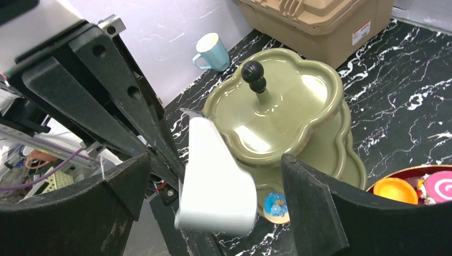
Query: Let's figure out how wide the white-and-blue cup is. Use cm.
Result: 10.9 cm
Query: Could you figure out which of the olive three-tier stand and the white-and-blue cup is farther away?
Result: The white-and-blue cup
